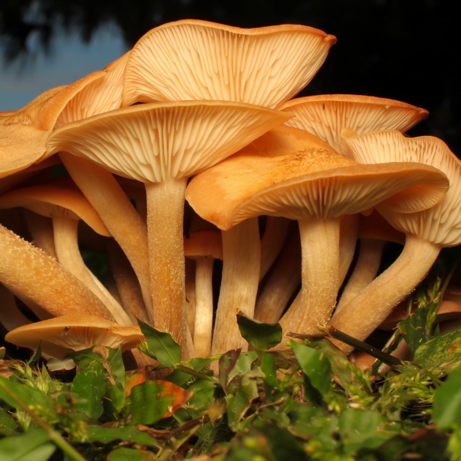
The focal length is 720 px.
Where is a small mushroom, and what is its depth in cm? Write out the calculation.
Position in the image: (74, 334)
Edge pixels: (5, 337), (142, 334)
Apparent size = sqrt((142 - 5)^2 + (337 - 334)^2) = 137 px
Real size ≈ 3.5 cm
Distance from the camera = focal length * real size / apparent size = 720 * 3.5 / 137 = 18.4 cm
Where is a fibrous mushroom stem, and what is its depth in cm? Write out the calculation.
Position in the image: (168, 256)
Edge pixels: (165, 180), (183, 350)
Apparent size = sqrt((183 - 165)^2 + (350 - 180)^2) = 171 px
Real size ≈ 4.6 cm
Distance from the camera = focal length * real size / apparent size = 720 * 4.6 / 171 = 19.4 cm
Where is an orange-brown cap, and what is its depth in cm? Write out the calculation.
Position in the image: (350, 115)
Edge pixels: (279, 108), (427, 115)
Apparent size = sqrt((427 - 279)^2 + (115 - 108)^2) = 148 px
Real size ≈ 4.4 cm
Distance from the camera = focal length * real size / apparent size = 720 * 4.4 / 148 = 21.4 cm
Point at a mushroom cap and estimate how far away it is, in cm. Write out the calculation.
Position in the image: (307, 186)
Edge pixels: (186, 192), (445, 181)
Apparent size = sqrt((445 - 186)^2 + (192 - 181)^2) = 259 px
Real size ≈ 6.3 cm
Distance from the camera = focal length * real size / apparent size = 720 * 6.3 / 259 = 17.5 cm
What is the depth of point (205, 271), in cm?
22.0
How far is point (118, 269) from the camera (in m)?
0.233
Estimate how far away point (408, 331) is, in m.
0.184
